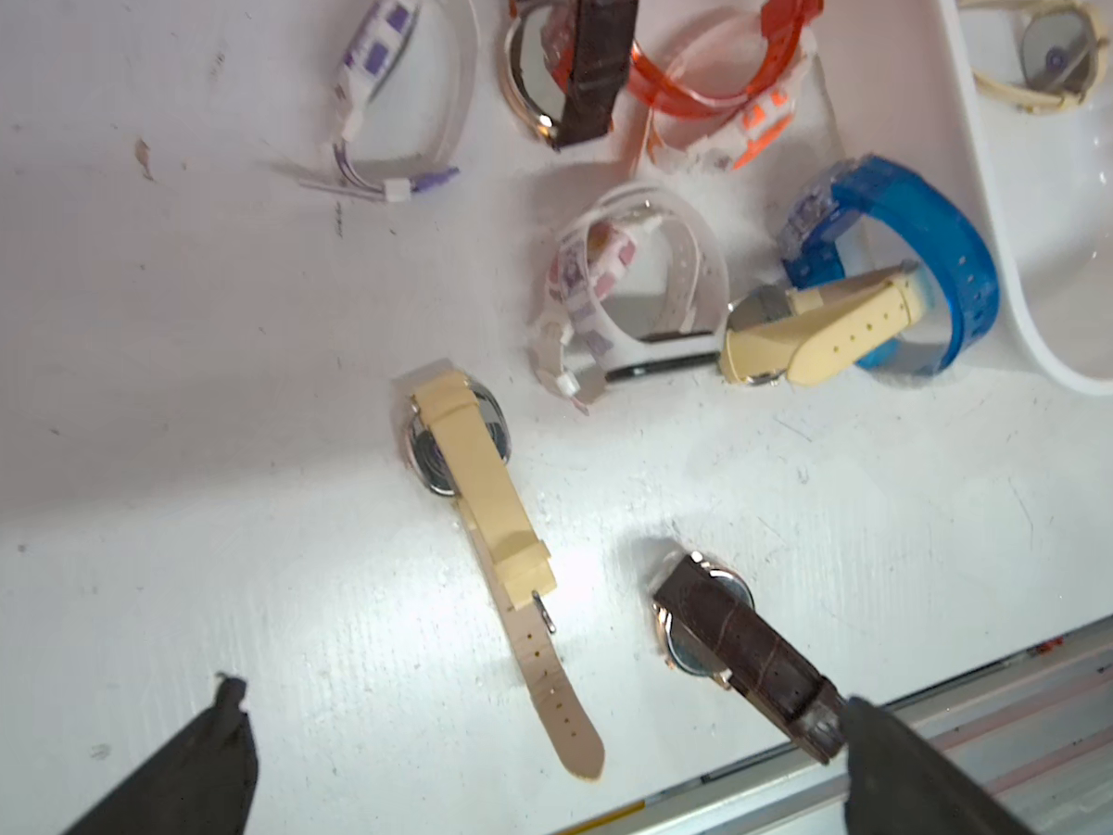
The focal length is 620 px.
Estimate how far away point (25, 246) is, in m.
0.176
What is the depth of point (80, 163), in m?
0.179
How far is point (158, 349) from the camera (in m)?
0.186
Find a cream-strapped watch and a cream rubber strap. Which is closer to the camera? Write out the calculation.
Cream-strapped watch: pixel (1065, 40), depth ≈ 26.5 cm
Cream rubber strap: pixel (514, 557), depth ≈ 17.8 cm
Compare the depths: 17.8 < 26.5
Closer: cream rubber strap
